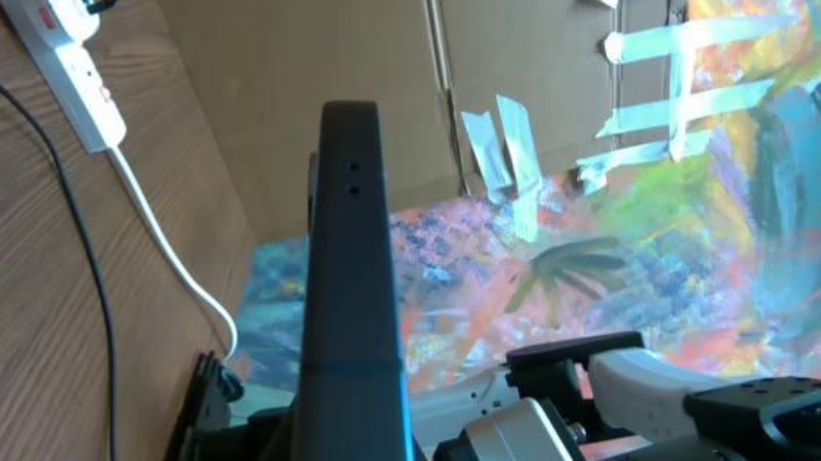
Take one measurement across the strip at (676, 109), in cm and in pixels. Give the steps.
Actual size ≈ 30.6 cm
Edges: (606, 124), (766, 92)
Apparent size = √((766 - 606)² + (124 - 92)²) = 163 px
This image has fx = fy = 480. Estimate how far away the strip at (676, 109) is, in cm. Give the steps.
Distance = focal length · actual size / apparent size = 480 · 30.6 / 163 = 90.1 cm
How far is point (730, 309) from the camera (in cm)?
116.3
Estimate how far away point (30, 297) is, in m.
0.367
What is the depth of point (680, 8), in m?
0.819
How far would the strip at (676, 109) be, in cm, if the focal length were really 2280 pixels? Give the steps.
Distance = focal length · actual size / apparent size = 2280 · 30.6 / 163 = 428.0 cm
